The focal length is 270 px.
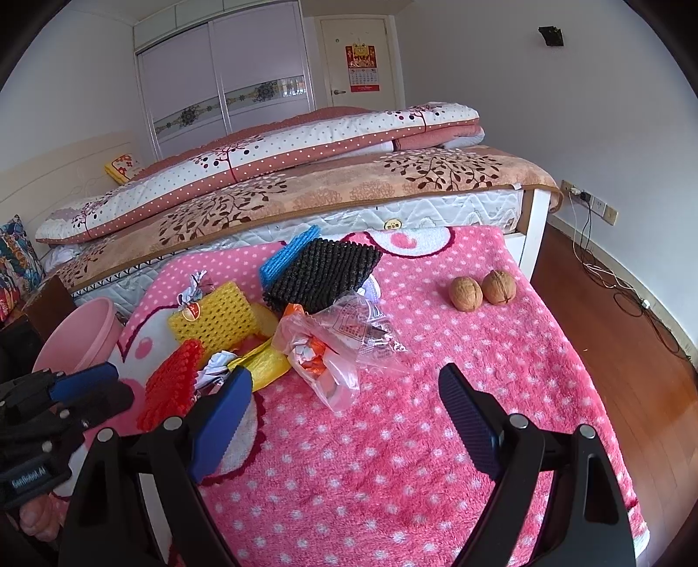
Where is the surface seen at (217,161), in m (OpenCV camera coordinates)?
(-0.387, -0.405, 0.664)

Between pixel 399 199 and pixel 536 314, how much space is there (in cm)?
45.7

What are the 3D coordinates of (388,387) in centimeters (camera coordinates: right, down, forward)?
(3.1, 7.0, 19.6)

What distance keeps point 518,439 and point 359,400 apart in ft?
0.467

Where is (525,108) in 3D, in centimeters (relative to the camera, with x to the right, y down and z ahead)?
(120.6, -127.1, 117.9)

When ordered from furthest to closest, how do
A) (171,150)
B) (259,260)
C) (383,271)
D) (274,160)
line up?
(171,150), (274,160), (259,260), (383,271)

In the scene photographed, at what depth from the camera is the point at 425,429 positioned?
16.4 cm

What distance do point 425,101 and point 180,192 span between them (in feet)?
9.590

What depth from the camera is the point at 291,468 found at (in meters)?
0.152

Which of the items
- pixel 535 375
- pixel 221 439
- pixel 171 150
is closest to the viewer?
pixel 221 439

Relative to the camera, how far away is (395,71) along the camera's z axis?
2498 millimetres

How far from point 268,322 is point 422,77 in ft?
10.834

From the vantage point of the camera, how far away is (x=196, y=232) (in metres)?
0.533

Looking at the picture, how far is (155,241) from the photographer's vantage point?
536 mm

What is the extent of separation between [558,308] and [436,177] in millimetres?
807

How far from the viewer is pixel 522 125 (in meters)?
1.279

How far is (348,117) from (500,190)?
1.668 feet

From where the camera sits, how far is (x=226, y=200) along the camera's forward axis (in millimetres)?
606

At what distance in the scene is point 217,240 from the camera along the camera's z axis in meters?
0.566

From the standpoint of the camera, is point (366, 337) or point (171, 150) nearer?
point (366, 337)

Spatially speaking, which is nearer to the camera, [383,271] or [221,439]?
[221,439]

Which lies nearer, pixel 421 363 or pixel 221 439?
pixel 221 439

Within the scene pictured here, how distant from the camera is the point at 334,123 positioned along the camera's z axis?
2.281 feet
